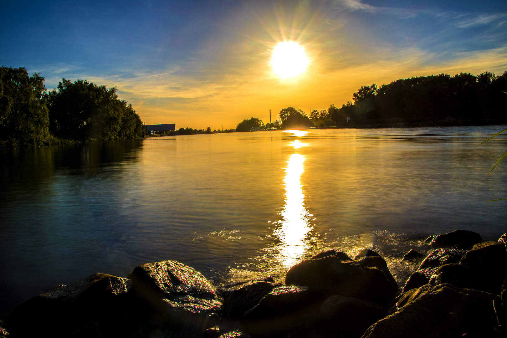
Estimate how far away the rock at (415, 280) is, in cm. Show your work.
Opposite edges: (402, 291), (428, 280)
True size ≈ 28.8 cm
Size in the image = √((428 − 402)² + (291 − 280)²) = 28 px
Focal length ≈ 320 px
Depth = focal length × true size / size in the image = 320 × 28.8 / 28 = 329.1 cm
